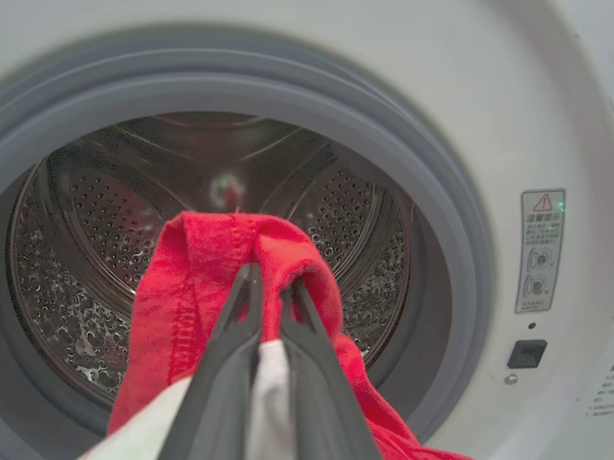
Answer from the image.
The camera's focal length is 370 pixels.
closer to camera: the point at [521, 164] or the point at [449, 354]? Pretty sure it's the point at [521, 164].
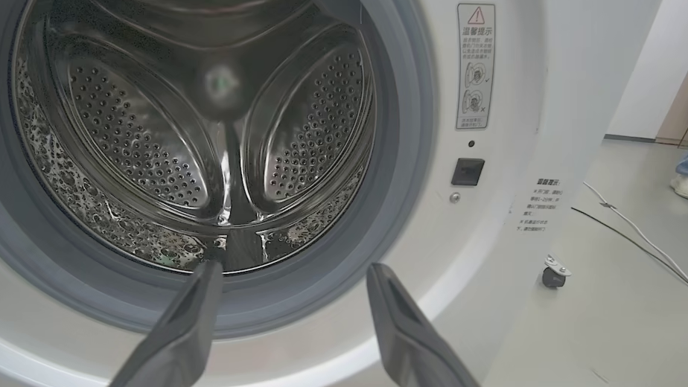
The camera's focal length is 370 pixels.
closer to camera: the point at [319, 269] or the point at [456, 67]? Pretty sure it's the point at [456, 67].
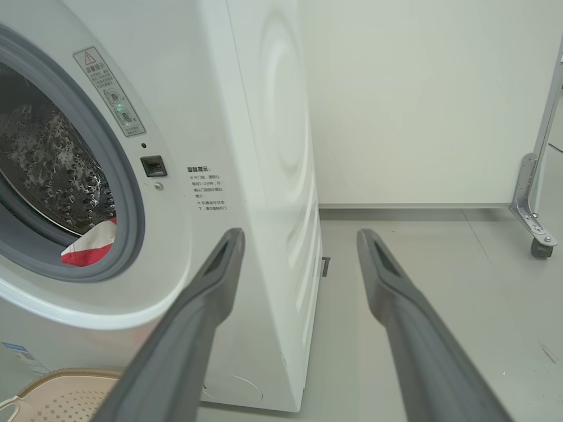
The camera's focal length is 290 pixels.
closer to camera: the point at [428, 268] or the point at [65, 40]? Pretty sure it's the point at [65, 40].
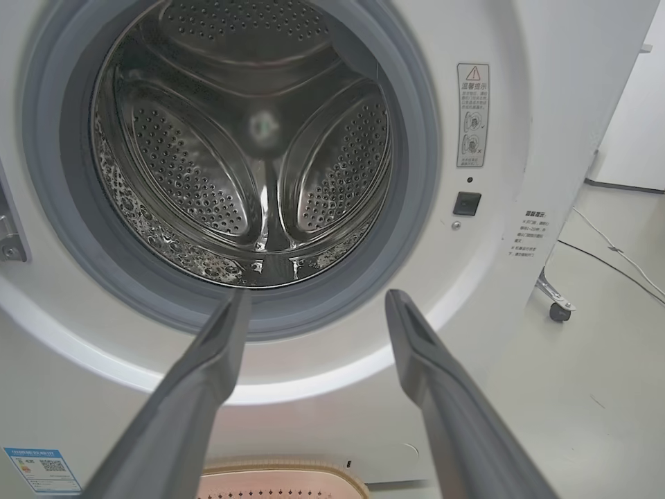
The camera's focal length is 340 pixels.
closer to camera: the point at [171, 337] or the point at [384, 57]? Pretty sure it's the point at [384, 57].
